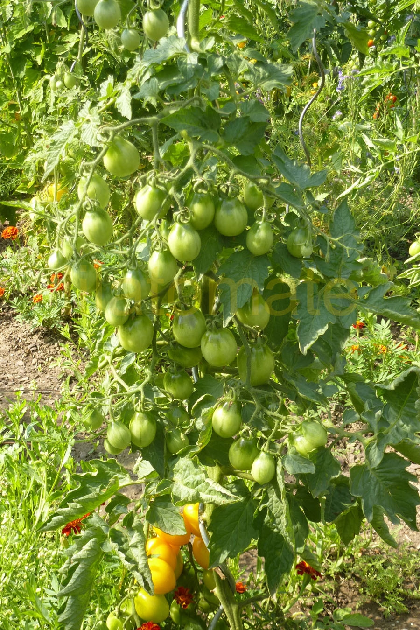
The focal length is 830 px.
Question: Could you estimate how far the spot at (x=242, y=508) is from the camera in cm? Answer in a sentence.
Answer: The spot at (x=242, y=508) lies at roughly 109.0 centimetres from the camera.

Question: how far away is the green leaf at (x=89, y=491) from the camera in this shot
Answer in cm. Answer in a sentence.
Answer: The camera is separated from the green leaf at (x=89, y=491) by 103.3 centimetres.

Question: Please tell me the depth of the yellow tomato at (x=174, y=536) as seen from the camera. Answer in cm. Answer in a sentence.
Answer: The distance from the camera to the yellow tomato at (x=174, y=536) comes out to 121.7 centimetres.

